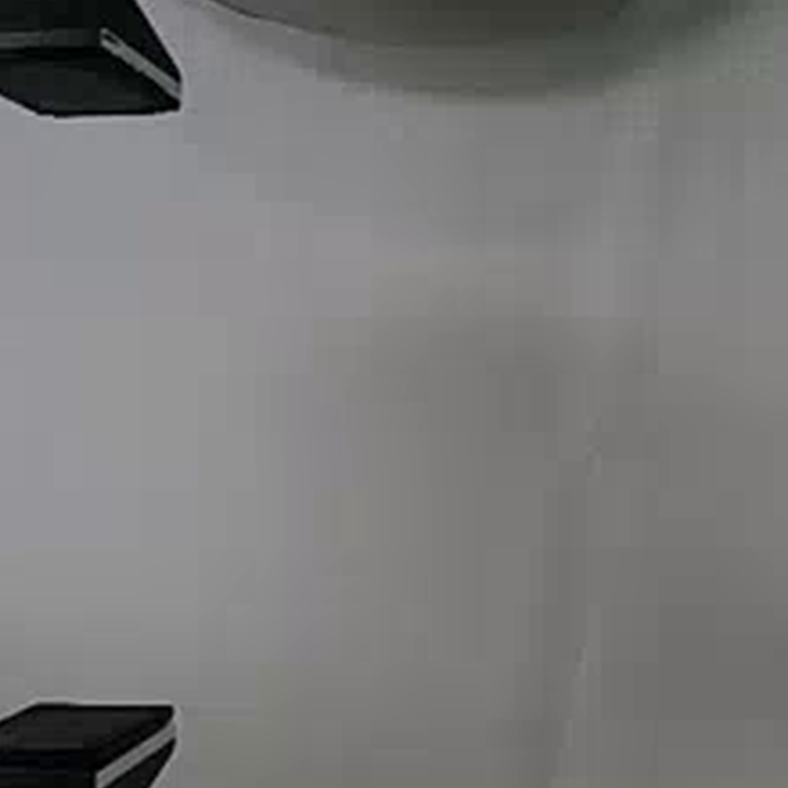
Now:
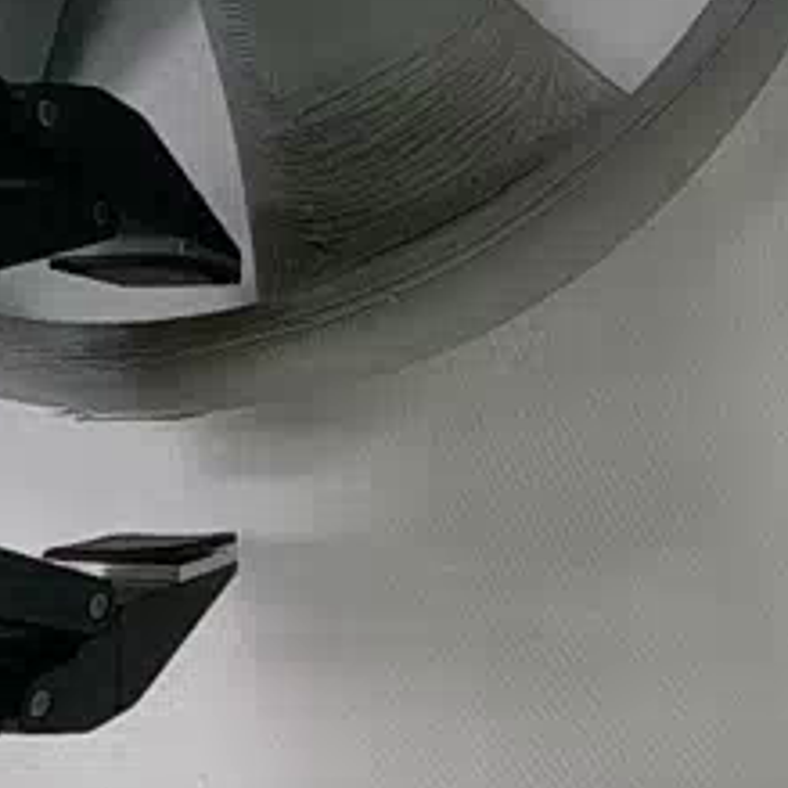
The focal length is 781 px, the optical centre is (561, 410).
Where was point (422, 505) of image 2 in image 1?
[373, 157]
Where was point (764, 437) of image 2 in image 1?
[609, 200]
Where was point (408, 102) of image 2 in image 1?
out of view
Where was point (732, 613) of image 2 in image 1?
[546, 302]
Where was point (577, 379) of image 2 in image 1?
[505, 116]
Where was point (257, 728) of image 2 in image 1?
[207, 260]
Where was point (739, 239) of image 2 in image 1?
[644, 69]
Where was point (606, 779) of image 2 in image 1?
[427, 374]
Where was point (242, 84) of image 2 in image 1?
out of view
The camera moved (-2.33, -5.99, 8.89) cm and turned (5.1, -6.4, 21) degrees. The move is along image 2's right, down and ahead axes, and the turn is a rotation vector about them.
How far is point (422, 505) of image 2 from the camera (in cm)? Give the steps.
Same point in image 1: (373, 157)
Lens distortion: small
With the camera's turn undone = (373, 157) rotated by (-5.1, 6.4, -21) degrees = (403, 300)
Shift in y = 300 − 505 = -205 px
Pixels from centre = 300 − 410 = -110 px
Depth = (focal length × move down − pixels from centre × move ahead) ÷ shift = (781 × (-5.99) − (-110) × 8.89) ÷ (-205) = (-4678.19 − (-977.9)) ÷ (-205) = -3700.29 ÷ (-205) = 18.1 cm
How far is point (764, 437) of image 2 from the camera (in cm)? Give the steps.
Same point in image 1: (609, 200)
Lens distortion: small
With the camera's turn undone = (609, 200) rotated by (-5.1, 6.4, -21) degrees = (628, 251)
Shift in y = 251 − 437 = -186 px
Pixels from centre = 251 − 410 = -159 px
Depth = (focal length × move down − pixels from centre × move ahead) ÷ shift = (781 × (-5.99) − (-159) × 8.89) ÷ (-186) = (-4678.19 − (-1413.51)) ÷ (-186) = -3264.68 ÷ (-186) = 17.6 cm
